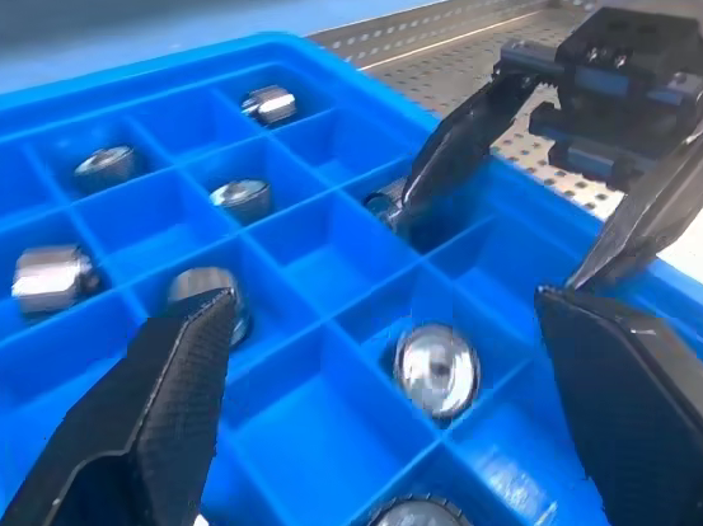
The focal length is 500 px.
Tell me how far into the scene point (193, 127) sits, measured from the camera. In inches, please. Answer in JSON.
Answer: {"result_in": 10.9}
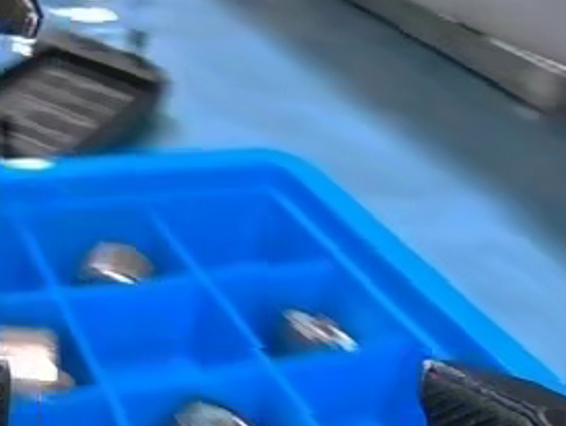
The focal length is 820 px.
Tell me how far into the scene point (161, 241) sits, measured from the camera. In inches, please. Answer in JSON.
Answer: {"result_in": 12.2}
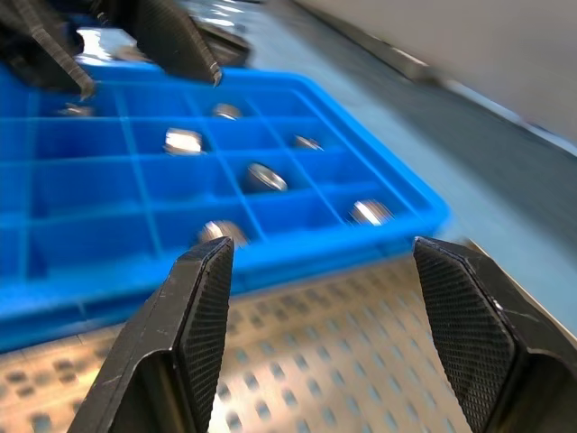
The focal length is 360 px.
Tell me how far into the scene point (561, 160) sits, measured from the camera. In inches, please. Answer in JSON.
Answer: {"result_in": 19.4}
